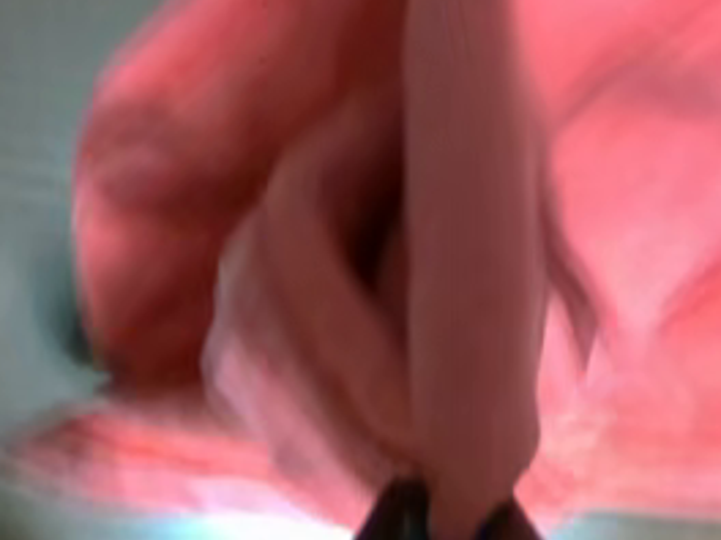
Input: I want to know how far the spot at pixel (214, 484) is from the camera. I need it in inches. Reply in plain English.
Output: The z-distance from the camera to the spot at pixel (214, 484) is 11.5 in.
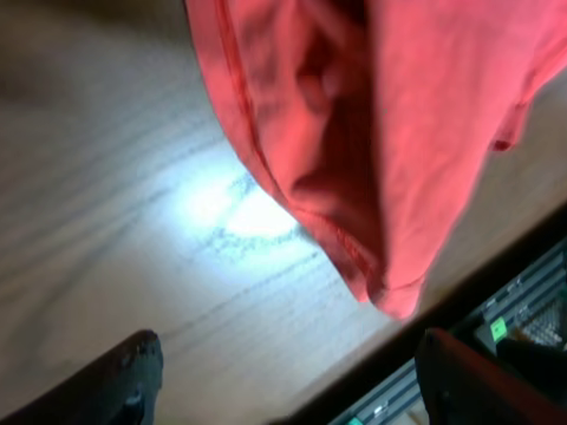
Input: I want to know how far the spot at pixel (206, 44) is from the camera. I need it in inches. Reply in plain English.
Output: The z-distance from the camera to the spot at pixel (206, 44) is 6.1 in.
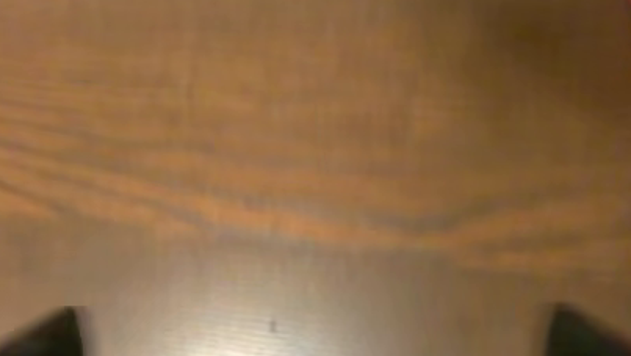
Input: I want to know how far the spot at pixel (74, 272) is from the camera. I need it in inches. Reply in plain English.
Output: The z-distance from the camera to the spot at pixel (74, 272) is 13.0 in.
